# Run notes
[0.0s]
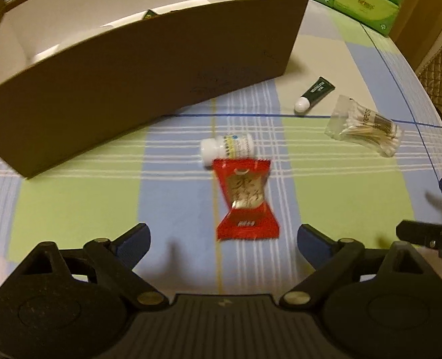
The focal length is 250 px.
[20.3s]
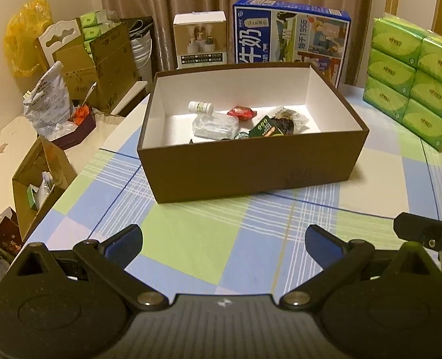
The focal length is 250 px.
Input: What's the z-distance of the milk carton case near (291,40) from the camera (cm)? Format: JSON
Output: {"answer_cm": 50.6}
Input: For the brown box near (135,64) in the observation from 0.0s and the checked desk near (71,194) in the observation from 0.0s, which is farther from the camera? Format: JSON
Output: {"answer": "checked desk"}
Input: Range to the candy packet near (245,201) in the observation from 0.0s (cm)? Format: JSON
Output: {"answer_cm": 19.3}
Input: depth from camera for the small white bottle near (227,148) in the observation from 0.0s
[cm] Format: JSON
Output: {"answer_cm": 21.6}
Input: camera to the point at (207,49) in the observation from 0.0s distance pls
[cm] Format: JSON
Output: {"answer_cm": 20.0}
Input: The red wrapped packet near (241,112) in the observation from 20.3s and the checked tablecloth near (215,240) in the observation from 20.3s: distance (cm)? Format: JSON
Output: {"answer_cm": 27.1}
